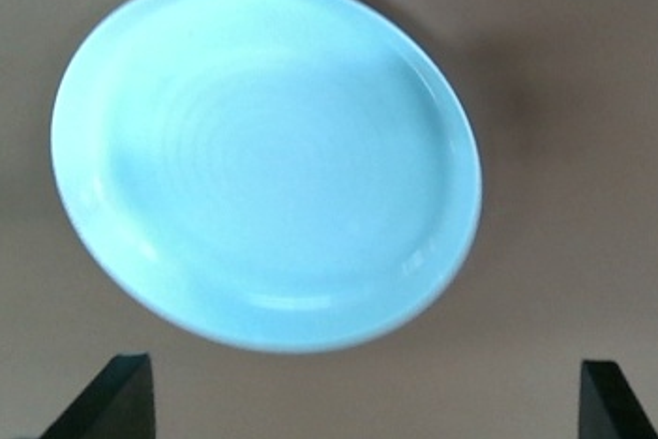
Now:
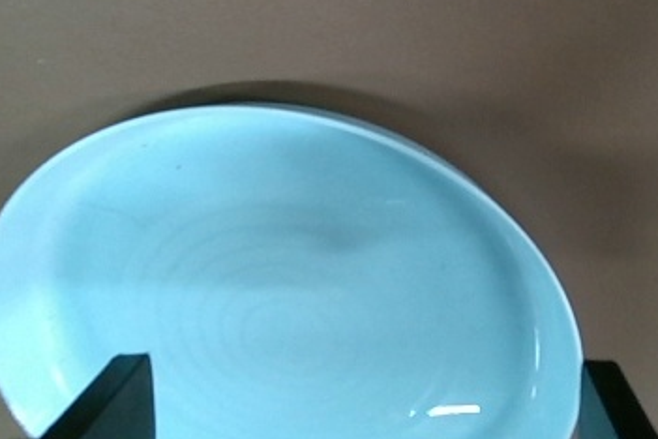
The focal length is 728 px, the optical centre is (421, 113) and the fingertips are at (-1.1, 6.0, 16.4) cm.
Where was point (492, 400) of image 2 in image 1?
[418, 225]
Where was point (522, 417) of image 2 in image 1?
[439, 234]
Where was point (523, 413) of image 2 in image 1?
[440, 232]
